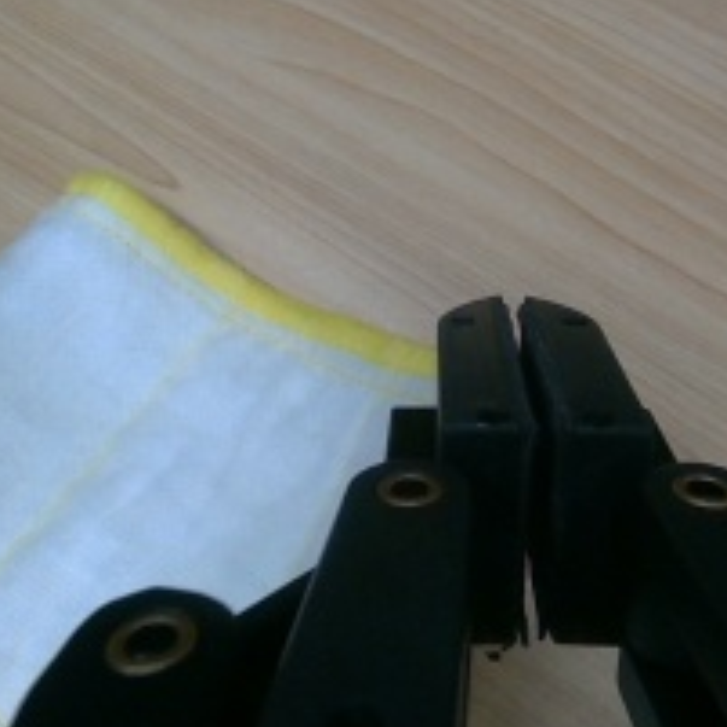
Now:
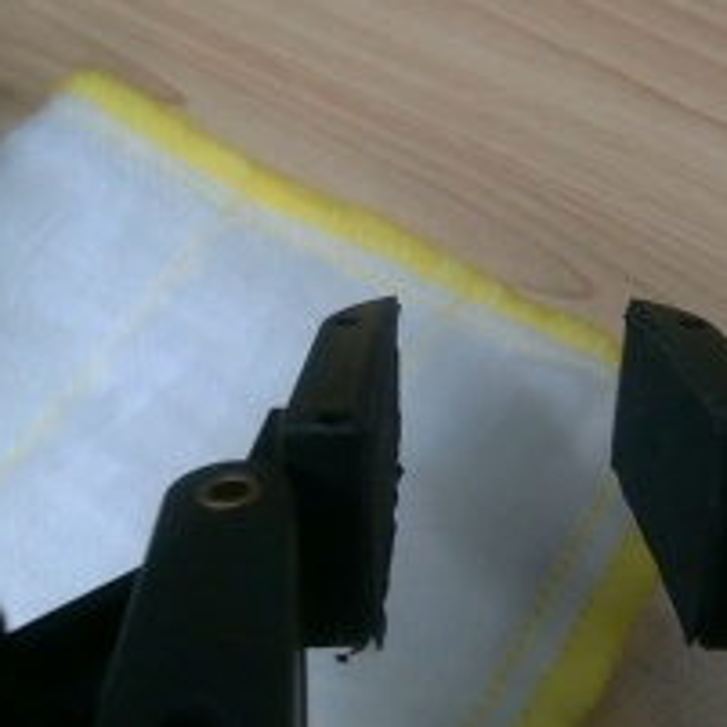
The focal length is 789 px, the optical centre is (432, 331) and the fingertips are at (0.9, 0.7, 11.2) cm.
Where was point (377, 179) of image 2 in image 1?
[347, 274]
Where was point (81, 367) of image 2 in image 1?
[89, 452]
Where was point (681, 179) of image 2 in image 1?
[607, 297]
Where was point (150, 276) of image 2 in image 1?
[152, 373]
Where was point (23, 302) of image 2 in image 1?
[42, 389]
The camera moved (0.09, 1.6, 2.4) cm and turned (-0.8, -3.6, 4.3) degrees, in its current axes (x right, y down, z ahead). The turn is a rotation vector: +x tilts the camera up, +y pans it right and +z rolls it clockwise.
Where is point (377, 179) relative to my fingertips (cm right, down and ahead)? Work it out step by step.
Same point in image 1: (347, 274)
Lens distortion: small
With the camera's turn undone = (347, 274) rotated by (0.8, 3.6, -4.3) degrees = (392, 268)
Shift in y = 268 - 179 = 89 px
Pixels from centre = 268 - 331 = -63 px
Depth = (focal length * move down - pixels from centre * move ahead) / shift = (789 * 1.6 - (-63) * 2.4) / 89 = (1262.4 - (-151.2)) / 89 = 1413.6 / 89 = 15.9 cm
Right of the camera = (x - centre x) * depth / focal length = (377 - 432) * 15.9 / 789 = -1.1 cm
Down from the camera = (y - centre y) * depth / focal length = (179 - 331) * 15.9 / 789 = -3.1 cm
Offset = (right, down, depth) - fingertips = (-1.1, -3.1, 15.9) - (0.9, 0.7, 11.2) = (-2.0, -3.8, 4.7) cm
Between the fingers? no
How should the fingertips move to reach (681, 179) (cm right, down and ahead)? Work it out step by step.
Same point in image 1: (607, 297)
Lens distortion: small
With the camera's turn undone = (607, 297) rotated by (0.8, 3.6, -4.3) degrees = (656, 270)
Shift in y = 270 - 179 = 91 px
Pixels from centre = 270 - 331 = -61 px
Depth = (focal length * move down - pixels from centre * move ahead) / shift = (789 * 1.6 - (-61) * 2.4) / 91 = (1262.4 - (-146.4)) / 91 = 1408.8 / 91 = 15.5 cm
Right of the camera = (x - centre x) * depth / focal length = (681 - 432) * 15.5 / 789 = 4.9 cm
Down from the camera = (y - centre y) * depth / focal length = (179 - 331) * 15.5 / 789 = -3.0 cm
Offset = (right, down, depth) - fingertips = (4.9, -3.0, 15.5) - (0.9, 0.7, 11.2) = (4.0, -3.7, 4.3) cm
Between the fingers? no
